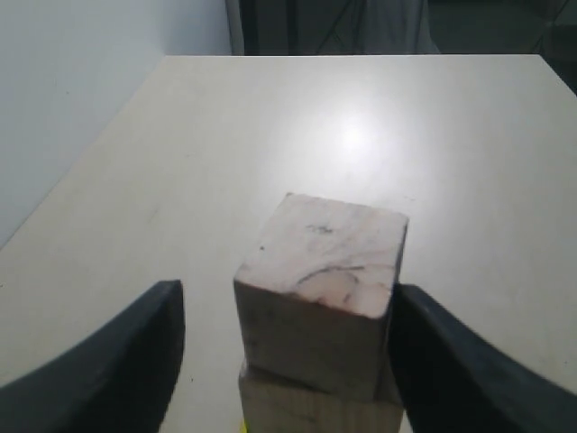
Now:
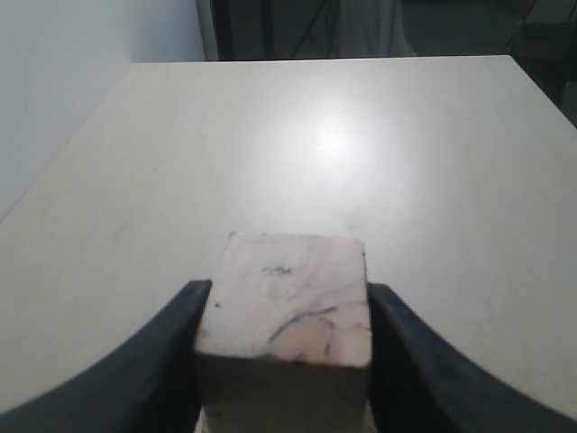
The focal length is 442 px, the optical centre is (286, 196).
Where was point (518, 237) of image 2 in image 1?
[543, 232]
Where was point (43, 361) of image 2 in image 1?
[83, 331]
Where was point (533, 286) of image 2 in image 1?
[556, 279]
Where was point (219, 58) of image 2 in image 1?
[245, 53]
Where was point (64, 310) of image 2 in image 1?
[102, 285]
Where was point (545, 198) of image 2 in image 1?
[571, 194]
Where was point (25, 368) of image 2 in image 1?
[66, 337]
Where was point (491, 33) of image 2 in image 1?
[519, 33]
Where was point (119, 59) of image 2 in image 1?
[152, 51]
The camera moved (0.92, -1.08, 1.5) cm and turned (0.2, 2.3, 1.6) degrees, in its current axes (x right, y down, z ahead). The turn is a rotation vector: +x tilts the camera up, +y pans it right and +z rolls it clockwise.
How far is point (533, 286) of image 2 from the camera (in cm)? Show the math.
Match in image 1: (556, 279)
Lens distortion: small
Corrected for the turn = (556, 279) rotated by (-0.2, -2.3, -1.6) degrees = (535, 271)
Disparity in y = 271 - 286 = -15 px
Pixels from centre = 271 - 196 = 75 px
Depth = (focal length · move down - pixels from centre · move ahead) / disparity = (442 · (-1.08) - 75 · 1.5) / (-15) = (-477.36 - 112.5) / (-15) = -589.86 / (-15) = 39.3 cm
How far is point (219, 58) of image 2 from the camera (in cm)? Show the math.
Match in image 1: (245, 53)
Lens distortion: small
Corrected for the turn = (245, 53) rotated by (-0.2, -2.3, -1.6) degrees = (223, 55)
Disparity in x = 223 - 219 = 4 px, too small to triangulate
Depth by eye ≈ 138.5 cm
